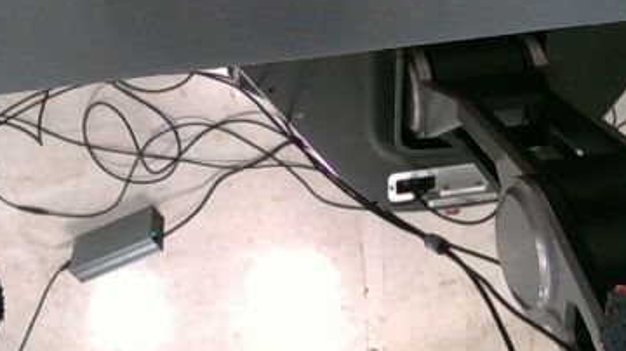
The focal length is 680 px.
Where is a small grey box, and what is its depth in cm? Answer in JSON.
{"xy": [119, 244], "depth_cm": 141.1}
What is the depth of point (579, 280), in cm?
46.8
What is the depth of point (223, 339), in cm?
173.5
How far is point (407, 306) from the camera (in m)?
1.70
